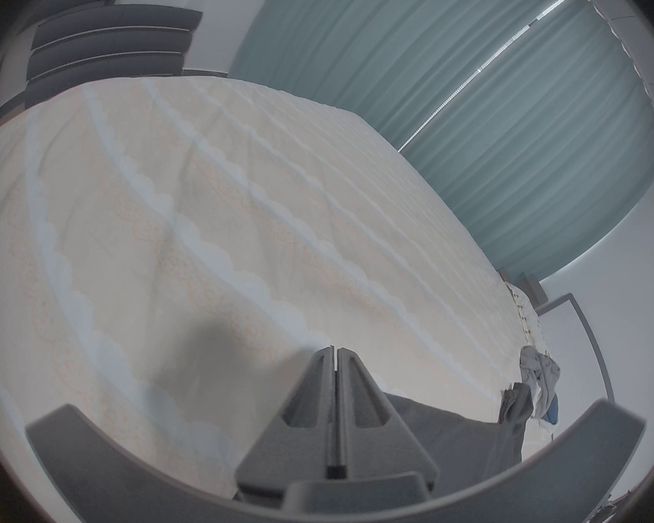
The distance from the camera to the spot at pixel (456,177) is 106.3 centimeters.
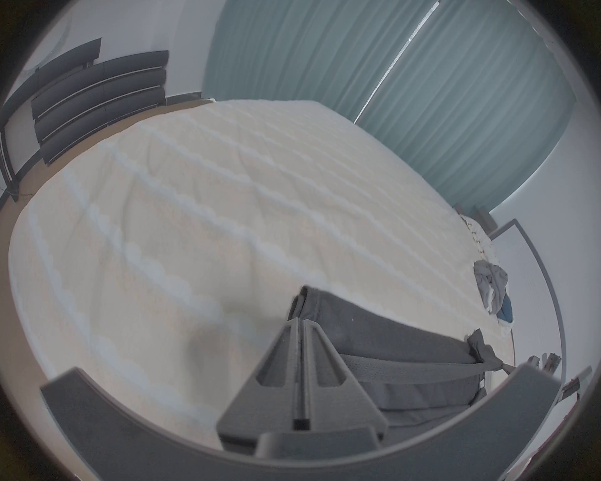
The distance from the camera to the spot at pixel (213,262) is 13.2 centimeters.
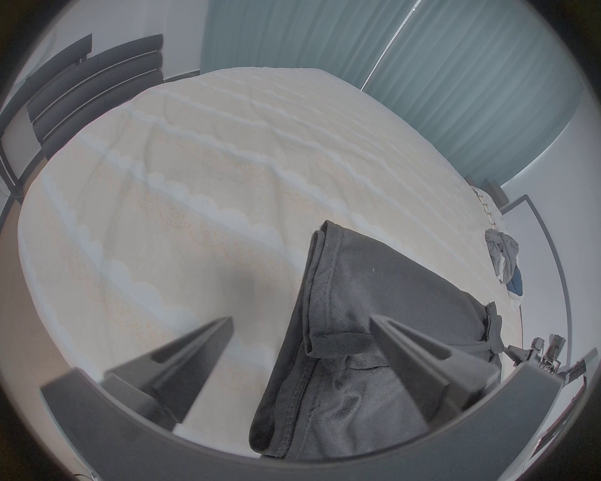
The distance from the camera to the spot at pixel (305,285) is 12.0 centimeters.
